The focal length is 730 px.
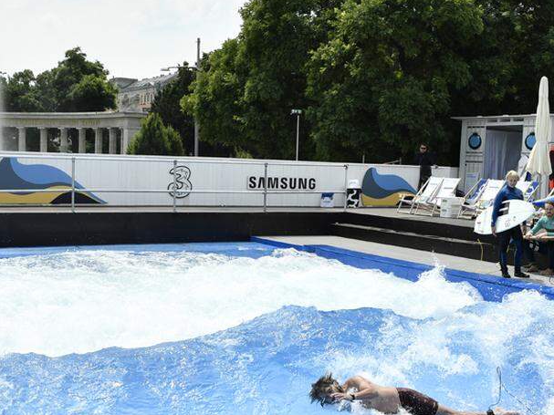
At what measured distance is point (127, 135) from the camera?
220 ft

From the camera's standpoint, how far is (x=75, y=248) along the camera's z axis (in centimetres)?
1483

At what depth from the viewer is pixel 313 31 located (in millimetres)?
28649

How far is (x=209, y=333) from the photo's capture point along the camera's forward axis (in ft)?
29.4

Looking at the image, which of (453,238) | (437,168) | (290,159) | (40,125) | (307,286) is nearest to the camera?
(307,286)

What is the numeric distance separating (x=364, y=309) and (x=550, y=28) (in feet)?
63.9

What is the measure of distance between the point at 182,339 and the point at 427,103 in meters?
17.7

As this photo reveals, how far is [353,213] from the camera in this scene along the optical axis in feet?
57.9

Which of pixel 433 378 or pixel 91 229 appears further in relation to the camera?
pixel 91 229

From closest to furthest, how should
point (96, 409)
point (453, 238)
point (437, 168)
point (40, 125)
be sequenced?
point (96, 409) < point (453, 238) < point (437, 168) < point (40, 125)

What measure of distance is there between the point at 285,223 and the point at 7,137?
70.9 metres

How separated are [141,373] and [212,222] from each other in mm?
9135

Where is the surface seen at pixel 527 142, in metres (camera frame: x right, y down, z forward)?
(7.66, -2.00, 21.73)

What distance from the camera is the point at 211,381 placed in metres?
7.36

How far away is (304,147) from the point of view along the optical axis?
102 feet

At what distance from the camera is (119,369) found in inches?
302

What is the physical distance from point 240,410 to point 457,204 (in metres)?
10.7

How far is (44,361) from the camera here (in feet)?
25.7

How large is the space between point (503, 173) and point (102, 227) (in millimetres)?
13656

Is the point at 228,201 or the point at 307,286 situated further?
the point at 228,201

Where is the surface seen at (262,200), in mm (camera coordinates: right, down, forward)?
(-336, -181, 18404)

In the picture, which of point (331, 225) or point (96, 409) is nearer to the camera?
point (96, 409)

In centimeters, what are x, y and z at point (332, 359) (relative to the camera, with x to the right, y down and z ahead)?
(61, 166, 795)
